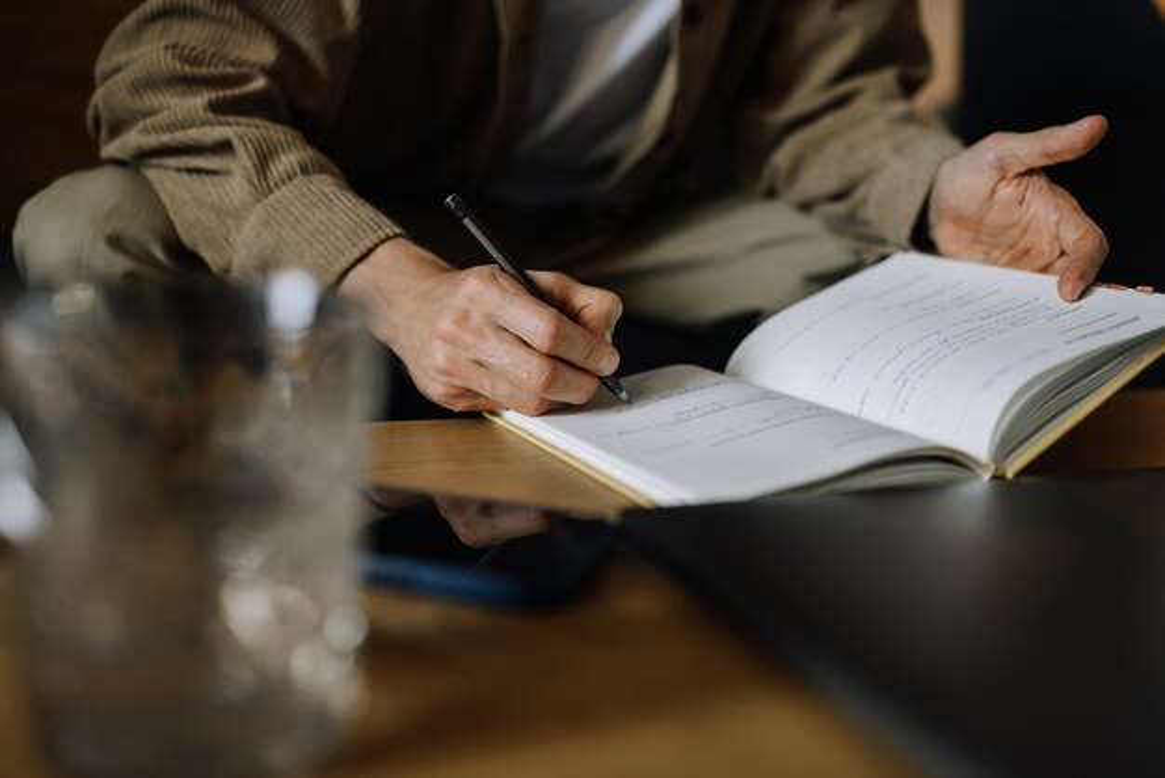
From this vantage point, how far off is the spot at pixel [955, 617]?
about 23.0 inches

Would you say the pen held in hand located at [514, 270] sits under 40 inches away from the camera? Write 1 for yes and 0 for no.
1

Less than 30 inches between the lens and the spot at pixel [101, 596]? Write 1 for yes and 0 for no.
1

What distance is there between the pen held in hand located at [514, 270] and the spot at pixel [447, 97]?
about 14.6 inches

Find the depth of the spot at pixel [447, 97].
about 46.1 inches

